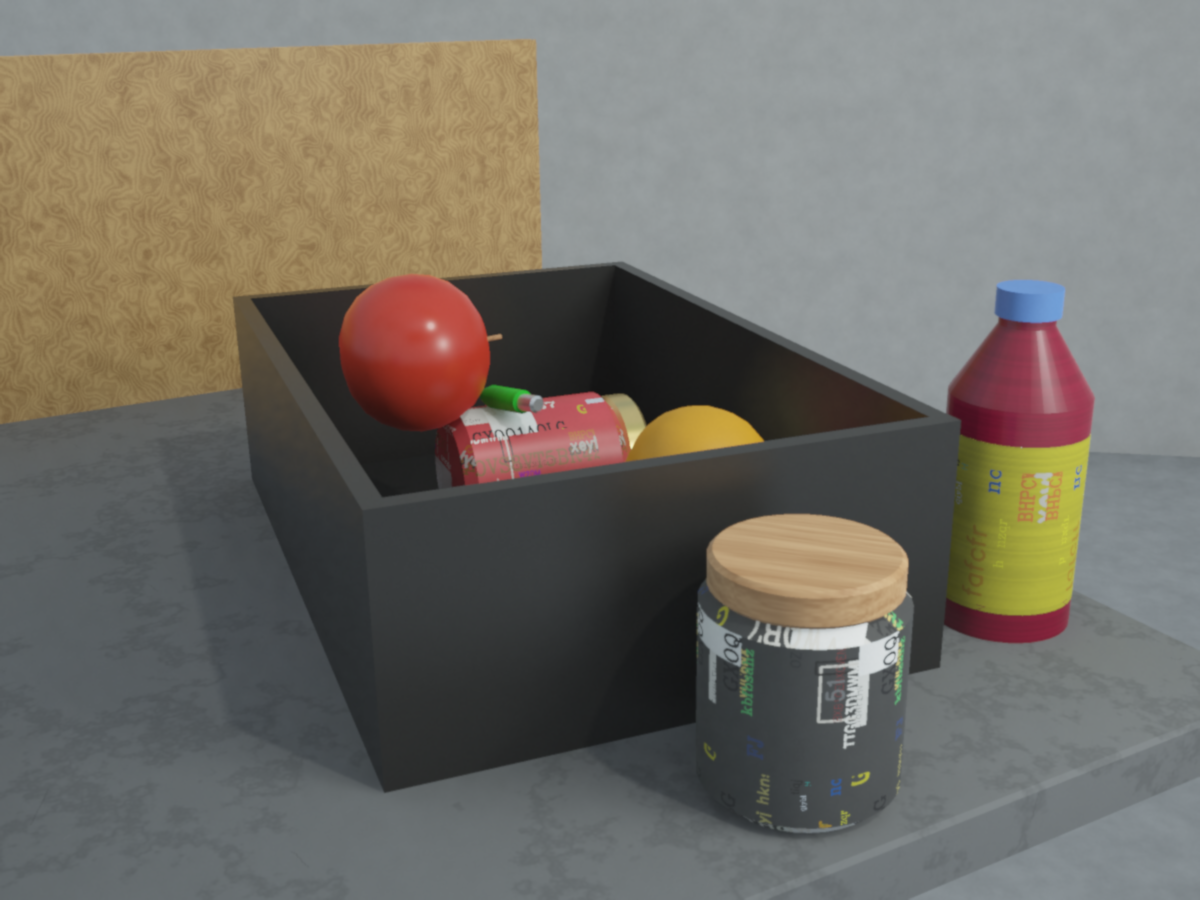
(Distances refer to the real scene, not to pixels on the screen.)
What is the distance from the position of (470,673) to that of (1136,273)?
2.76 metres

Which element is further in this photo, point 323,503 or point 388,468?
point 388,468

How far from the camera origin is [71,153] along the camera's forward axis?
3.214 ft

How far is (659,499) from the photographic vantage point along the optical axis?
524 mm

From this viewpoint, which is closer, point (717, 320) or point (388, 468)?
point (717, 320)

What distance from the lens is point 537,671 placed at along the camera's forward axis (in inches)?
20.76

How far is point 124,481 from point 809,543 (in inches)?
20.63

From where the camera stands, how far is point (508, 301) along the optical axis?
87.0 cm

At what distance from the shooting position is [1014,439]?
0.60 meters

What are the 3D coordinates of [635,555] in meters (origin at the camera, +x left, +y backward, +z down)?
(-0.014, -0.528, 0.042)

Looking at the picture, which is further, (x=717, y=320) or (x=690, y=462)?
(x=717, y=320)

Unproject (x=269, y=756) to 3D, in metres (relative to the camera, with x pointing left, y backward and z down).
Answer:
(0.136, -0.544, 0.126)

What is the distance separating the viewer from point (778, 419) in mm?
702

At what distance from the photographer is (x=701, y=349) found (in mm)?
780

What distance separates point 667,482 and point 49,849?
0.882 feet

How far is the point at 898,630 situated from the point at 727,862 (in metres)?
0.10

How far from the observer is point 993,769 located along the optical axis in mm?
529

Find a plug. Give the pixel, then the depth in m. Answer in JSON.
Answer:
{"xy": [511, 400], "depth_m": 0.703}
